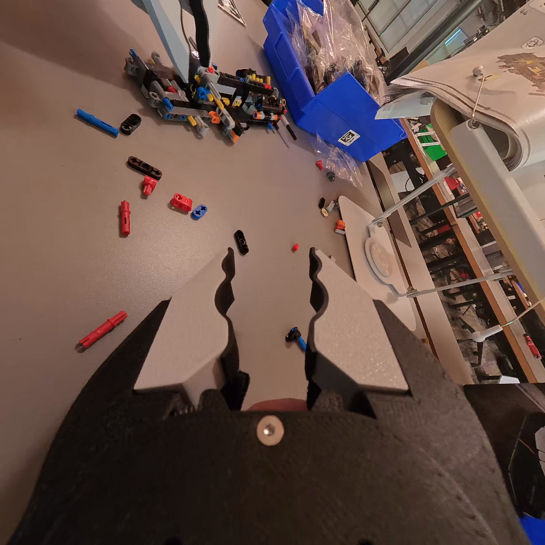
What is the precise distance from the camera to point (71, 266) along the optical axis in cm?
12.5

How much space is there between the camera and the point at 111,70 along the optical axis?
0.190 metres

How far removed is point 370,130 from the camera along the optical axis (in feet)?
1.490

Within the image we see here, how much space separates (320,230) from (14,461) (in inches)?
12.18

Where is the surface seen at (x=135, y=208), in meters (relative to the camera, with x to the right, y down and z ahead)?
(-0.096, -0.045, 0.161)

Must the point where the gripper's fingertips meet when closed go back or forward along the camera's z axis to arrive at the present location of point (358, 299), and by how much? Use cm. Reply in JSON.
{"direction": "back", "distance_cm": 6.0}

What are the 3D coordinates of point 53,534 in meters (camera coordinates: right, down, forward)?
(-0.035, 0.042, 0.037)

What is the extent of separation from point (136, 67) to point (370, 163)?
579 millimetres

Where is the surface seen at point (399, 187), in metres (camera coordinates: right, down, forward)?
(1.307, -0.874, 2.358)

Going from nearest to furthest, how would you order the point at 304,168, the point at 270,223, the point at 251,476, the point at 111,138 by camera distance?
the point at 251,476, the point at 111,138, the point at 270,223, the point at 304,168

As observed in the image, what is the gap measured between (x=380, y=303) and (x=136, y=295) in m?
0.136

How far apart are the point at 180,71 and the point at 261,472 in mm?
287

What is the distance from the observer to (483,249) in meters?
1.998

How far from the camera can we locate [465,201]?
136.8 centimetres

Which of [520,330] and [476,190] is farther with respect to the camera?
[520,330]

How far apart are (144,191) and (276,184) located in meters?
0.164

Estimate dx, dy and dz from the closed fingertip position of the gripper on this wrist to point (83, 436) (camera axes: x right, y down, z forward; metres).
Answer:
(-0.043, 0.052, -0.101)

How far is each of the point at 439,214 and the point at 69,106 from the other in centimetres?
196.5

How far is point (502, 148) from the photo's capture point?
0.255 meters

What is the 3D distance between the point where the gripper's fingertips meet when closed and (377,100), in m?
0.432

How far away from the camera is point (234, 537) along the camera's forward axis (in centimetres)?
3.7

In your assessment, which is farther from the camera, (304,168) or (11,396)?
(304,168)

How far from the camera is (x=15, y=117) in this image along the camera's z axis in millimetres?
134

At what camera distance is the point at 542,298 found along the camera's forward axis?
0.751 feet

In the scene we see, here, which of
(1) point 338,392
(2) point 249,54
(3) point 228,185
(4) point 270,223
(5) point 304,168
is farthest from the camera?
(2) point 249,54

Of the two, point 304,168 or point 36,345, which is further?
point 304,168

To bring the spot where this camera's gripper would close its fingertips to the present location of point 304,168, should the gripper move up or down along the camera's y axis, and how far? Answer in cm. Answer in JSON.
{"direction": "up", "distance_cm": 14.5}
